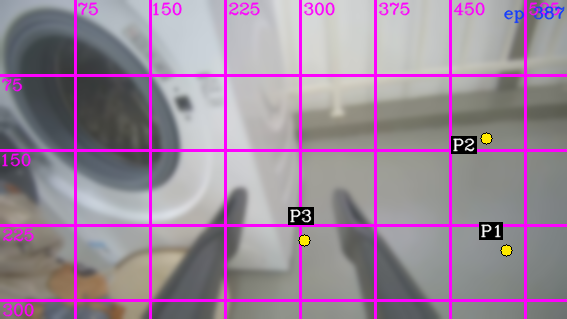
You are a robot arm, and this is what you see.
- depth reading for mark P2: 88.0 cm.
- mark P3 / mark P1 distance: 48.8 cm.
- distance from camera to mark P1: 49.6 cm.
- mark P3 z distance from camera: 64.8 cm.
